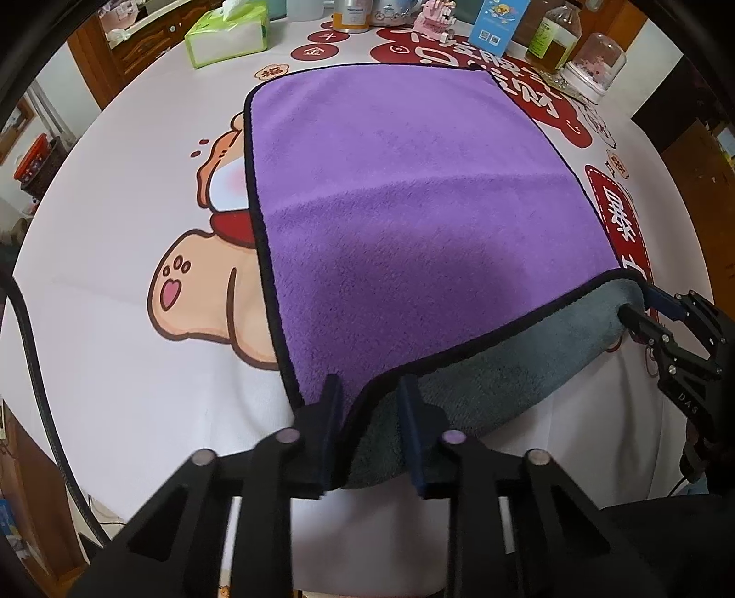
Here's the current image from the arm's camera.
Prompt: Let me know the depth of the surface at (468, 146).
Response: about 0.188 metres

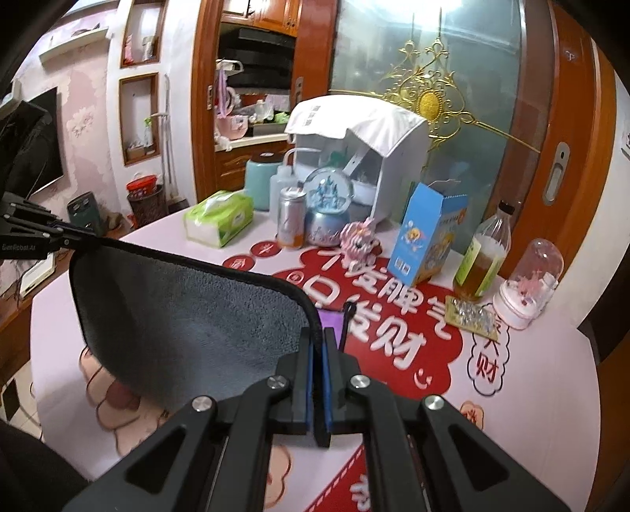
Prompt: Let me know the depth of the surface at (291, 325).
Response: about 0.133 metres

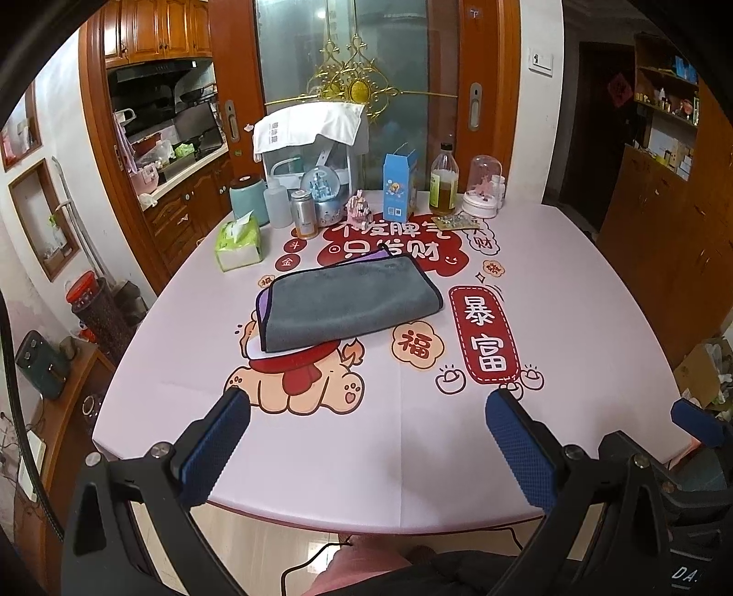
Prompt: Let me know the depth of the surface at (347, 216).
Response: about 0.706 metres

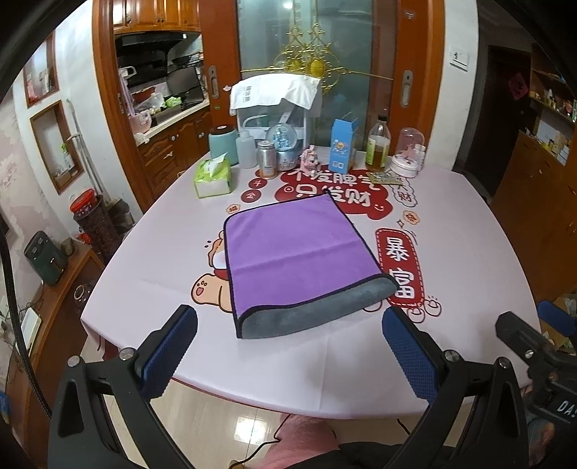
Prompt: Let me know the depth of the surface at (116, 148).
Response: about 0.975 metres

